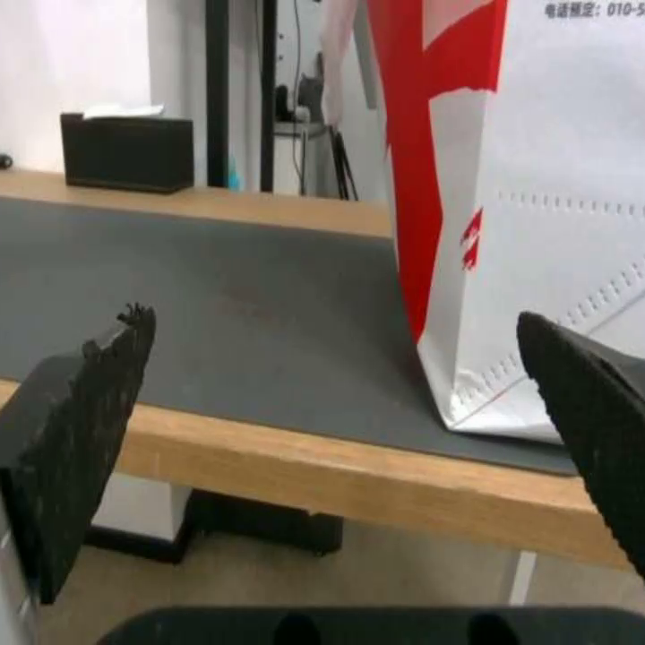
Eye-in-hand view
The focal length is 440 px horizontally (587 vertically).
How long is the black tissue box near column 129, row 153, measured along its longest visible side?
Answer: 223 mm.
Distance of the white-and-red takeout bag near column 556, row 133 from the lens?
Answer: 209 mm.
What's the distance to the black tissue box near column 129, row 153 from the camera position?
Answer: 751 mm.
